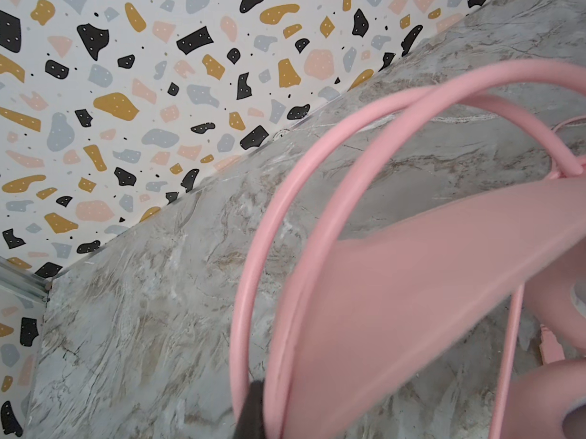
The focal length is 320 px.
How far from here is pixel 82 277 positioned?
59.7 centimetres

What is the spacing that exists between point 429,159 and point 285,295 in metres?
0.432

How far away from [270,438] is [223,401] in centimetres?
34.3

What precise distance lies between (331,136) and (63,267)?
2.462ft

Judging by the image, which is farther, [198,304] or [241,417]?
[198,304]

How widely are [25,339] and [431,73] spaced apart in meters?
0.861

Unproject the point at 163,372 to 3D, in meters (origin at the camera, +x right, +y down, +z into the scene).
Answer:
(-0.172, 0.190, 0.419)

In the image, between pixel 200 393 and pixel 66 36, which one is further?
pixel 66 36

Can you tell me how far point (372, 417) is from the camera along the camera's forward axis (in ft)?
1.015

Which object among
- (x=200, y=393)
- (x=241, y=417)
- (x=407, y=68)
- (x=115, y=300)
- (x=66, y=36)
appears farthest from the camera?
(x=407, y=68)

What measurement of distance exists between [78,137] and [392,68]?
56.1cm

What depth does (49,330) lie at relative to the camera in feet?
1.798

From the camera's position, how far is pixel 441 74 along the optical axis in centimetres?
53.9

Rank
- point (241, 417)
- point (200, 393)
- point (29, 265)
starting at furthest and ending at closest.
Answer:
point (29, 265), point (200, 393), point (241, 417)

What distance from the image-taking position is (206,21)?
0.487 meters

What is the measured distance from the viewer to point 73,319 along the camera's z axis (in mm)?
541

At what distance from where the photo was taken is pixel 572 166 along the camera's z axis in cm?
11.3

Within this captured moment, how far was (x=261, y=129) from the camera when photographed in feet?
2.065

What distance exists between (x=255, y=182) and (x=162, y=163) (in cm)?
18.9

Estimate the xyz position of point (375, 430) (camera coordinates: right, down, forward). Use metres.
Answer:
(0.077, 0.186, 0.303)

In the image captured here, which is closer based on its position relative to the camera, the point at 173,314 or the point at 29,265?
the point at 173,314

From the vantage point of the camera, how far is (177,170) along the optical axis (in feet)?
2.025

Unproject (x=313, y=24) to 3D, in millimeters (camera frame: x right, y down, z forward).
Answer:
(34, -308, 546)
